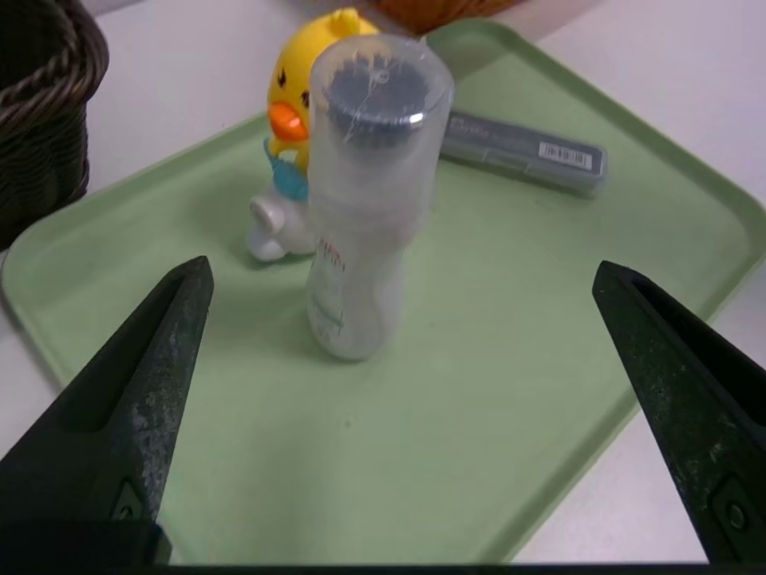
<question>A rangefinder aimed at the yellow duck toy accidentally measured the white bottle at pixel (381, 89) instead. Is the resulting reading for the yellow duck toy too low or too high?
A: too high
B: too low</question>
<answer>B: too low</answer>
<question>If the robot collected items in top-down order as shown in the photo, which of the white bottle at pixel (381, 89) or the yellow duck toy would be collected earlier?
A: the yellow duck toy
B: the white bottle</question>
<answer>B: the white bottle</answer>
<question>If the items were listed from top to bottom as they appear in the image, would the white bottle at pixel (381, 89) come before the yellow duck toy?
A: no
B: yes</question>
<answer>B: yes</answer>
